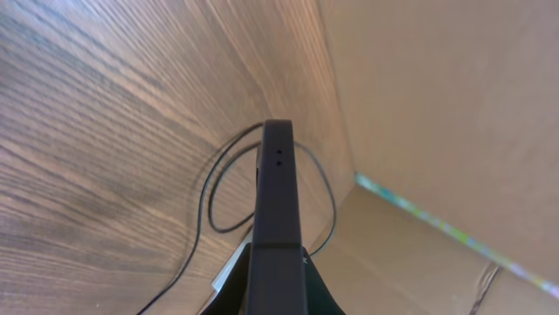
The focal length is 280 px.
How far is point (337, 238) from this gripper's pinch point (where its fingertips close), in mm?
867

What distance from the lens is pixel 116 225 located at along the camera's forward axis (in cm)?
33.3

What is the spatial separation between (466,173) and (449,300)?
0.416 m

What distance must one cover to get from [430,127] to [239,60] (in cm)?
35.5

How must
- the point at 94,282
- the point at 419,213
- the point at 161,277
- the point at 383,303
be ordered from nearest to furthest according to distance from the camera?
the point at 94,282 → the point at 161,277 → the point at 383,303 → the point at 419,213

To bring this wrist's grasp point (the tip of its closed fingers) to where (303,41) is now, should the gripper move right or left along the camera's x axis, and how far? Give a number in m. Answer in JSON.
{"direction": "right", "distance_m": 0.037}

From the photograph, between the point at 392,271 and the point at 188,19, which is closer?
the point at 188,19

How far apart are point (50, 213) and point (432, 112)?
1.735 feet

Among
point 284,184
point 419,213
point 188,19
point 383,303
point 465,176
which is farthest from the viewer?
point 419,213

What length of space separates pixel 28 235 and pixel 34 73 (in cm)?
15.5

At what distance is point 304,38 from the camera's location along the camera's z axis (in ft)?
1.431

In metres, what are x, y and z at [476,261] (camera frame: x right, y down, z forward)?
(0.539, 0.283, 0.772)

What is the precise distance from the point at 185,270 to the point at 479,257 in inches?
30.41

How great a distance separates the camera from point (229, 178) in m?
0.453

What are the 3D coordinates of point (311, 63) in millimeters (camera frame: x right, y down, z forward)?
(52, -159, 479)

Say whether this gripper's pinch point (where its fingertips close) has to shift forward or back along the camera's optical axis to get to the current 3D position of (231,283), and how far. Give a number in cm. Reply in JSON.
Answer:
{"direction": "back", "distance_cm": 2.8}

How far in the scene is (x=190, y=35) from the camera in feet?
0.978

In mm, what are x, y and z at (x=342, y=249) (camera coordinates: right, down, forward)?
(196, 289, 891)

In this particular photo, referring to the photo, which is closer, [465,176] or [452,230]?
[465,176]

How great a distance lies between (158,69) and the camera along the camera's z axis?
289 mm

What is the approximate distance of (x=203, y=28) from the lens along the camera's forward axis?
0.305 m

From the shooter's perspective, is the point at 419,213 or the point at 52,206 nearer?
the point at 52,206

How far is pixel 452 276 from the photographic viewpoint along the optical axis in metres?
0.771

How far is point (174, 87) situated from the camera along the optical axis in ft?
1.018

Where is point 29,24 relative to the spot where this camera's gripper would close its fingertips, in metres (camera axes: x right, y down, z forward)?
(-0.180, -0.130, 0.108)

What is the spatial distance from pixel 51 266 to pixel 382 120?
565 millimetres

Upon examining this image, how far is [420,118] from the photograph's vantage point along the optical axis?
0.502 meters
